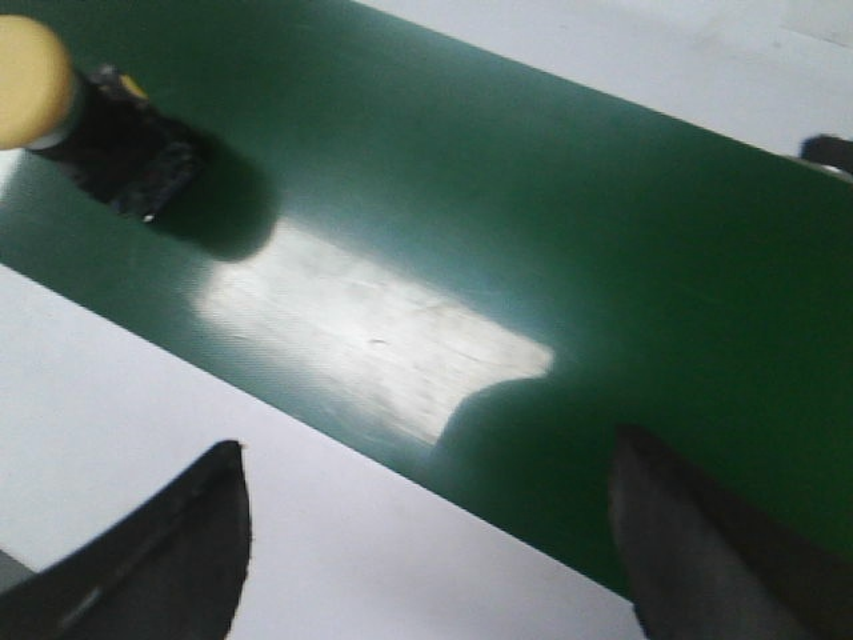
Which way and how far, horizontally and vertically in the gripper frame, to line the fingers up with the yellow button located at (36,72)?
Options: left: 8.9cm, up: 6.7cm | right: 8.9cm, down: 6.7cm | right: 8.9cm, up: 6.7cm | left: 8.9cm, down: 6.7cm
left: 8.9cm, up: 6.7cm
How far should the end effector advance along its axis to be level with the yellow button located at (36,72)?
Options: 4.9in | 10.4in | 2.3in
2.3in
